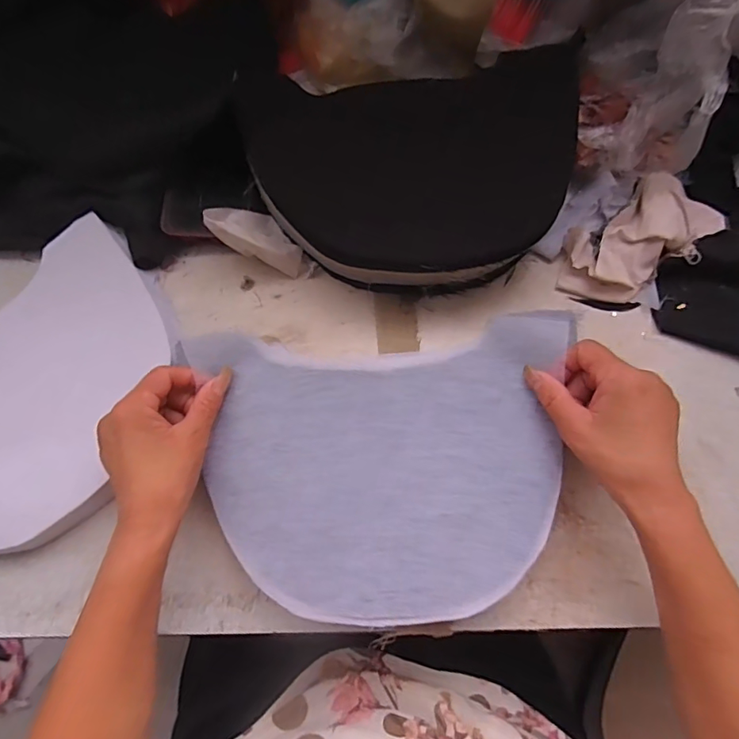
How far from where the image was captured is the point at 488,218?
0.41 meters

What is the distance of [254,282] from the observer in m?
0.46

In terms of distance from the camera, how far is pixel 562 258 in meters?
0.45

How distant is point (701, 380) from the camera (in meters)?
0.41

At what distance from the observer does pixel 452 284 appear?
1.441 ft

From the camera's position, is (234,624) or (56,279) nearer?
(234,624)

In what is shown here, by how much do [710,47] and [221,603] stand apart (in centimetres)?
53.6

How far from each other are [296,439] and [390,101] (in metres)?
0.30

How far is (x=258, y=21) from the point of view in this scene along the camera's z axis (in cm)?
54.7

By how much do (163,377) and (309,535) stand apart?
0.15m

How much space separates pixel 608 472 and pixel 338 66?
43.6 cm

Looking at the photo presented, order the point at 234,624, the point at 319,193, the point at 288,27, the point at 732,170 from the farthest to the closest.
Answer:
1. the point at 288,27
2. the point at 732,170
3. the point at 319,193
4. the point at 234,624

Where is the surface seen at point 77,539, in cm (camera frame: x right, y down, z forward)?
(-22.4, 13.0, 38.8)

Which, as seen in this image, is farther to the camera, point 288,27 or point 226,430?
point 288,27

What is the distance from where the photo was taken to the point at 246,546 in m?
0.34

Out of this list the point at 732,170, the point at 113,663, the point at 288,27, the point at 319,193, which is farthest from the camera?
the point at 288,27

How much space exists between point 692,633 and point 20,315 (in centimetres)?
53.6

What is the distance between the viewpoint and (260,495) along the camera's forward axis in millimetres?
352

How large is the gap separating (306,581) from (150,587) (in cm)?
9.7

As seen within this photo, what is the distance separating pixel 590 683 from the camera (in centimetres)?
68.8

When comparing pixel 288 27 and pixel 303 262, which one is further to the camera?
pixel 288 27

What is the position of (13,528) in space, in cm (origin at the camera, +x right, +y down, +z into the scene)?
(-26.3, 11.7, 37.3)

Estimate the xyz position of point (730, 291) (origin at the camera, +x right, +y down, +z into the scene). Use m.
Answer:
(0.308, -0.067, 0.431)
